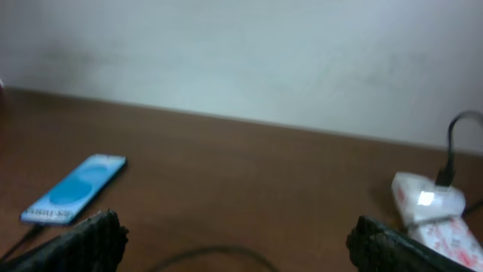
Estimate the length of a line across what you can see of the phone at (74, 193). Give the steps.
Real size ≈ 15.9 cm
Opposite edges: (39, 223), (120, 156)
Apparent size = √((120 - 39)² + (223 - 156)²) = 105 px
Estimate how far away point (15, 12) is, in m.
0.72
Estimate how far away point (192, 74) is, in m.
0.65
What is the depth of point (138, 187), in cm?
39.3
